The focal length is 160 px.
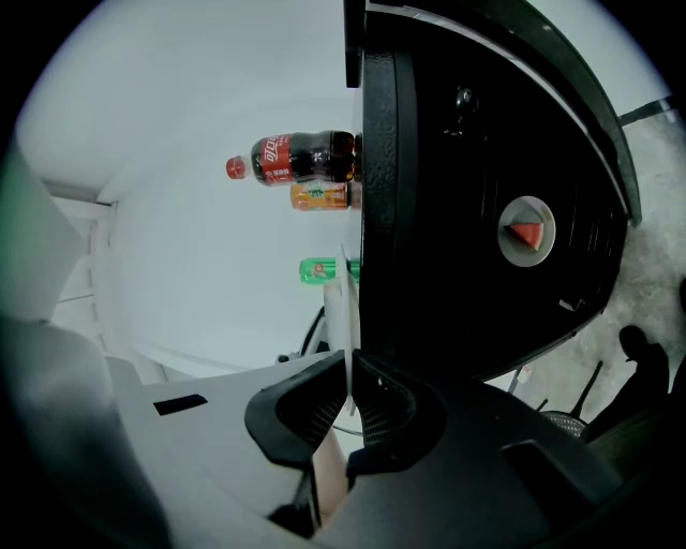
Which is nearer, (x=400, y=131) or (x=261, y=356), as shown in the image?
(x=400, y=131)

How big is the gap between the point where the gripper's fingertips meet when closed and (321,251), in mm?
420

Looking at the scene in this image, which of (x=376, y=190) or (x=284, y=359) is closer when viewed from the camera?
(x=376, y=190)

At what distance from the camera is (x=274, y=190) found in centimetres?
46.7

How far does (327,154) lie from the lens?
0.482 feet

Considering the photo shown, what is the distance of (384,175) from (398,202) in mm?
17

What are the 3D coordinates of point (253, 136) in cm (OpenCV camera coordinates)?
(-35.0, -49.4, 42.8)

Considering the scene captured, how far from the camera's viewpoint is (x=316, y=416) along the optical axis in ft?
0.239

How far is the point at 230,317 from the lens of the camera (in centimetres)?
50.8

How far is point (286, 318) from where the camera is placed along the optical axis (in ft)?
1.690

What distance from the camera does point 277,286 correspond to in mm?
505

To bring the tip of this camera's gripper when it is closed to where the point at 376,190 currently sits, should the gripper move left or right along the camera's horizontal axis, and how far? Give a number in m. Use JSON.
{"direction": "right", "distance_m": 0.022}

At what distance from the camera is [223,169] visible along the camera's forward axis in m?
0.445

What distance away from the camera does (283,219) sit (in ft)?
1.582

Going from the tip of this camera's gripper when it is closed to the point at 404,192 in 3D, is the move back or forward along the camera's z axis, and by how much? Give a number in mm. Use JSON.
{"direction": "back", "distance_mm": 20}

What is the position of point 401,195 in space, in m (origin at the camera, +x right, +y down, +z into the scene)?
(0.030, -0.046, 0.087)

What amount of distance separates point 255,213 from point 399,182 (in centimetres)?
54.2

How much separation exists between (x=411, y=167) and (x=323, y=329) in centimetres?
19.1

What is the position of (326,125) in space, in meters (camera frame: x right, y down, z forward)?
(-0.079, -0.484, 0.419)

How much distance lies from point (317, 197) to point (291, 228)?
0.245m

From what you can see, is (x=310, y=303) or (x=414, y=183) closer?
(x=414, y=183)

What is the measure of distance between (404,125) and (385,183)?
3.8 centimetres

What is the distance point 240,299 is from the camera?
19.86 inches

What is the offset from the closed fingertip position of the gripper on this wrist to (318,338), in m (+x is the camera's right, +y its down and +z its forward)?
(-0.033, 0.029, 0.089)

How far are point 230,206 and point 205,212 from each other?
127 millimetres

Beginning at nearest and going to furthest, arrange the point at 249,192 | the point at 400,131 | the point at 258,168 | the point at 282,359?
the point at 400,131 < the point at 258,168 < the point at 282,359 < the point at 249,192

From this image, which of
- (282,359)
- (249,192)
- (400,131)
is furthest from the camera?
(249,192)
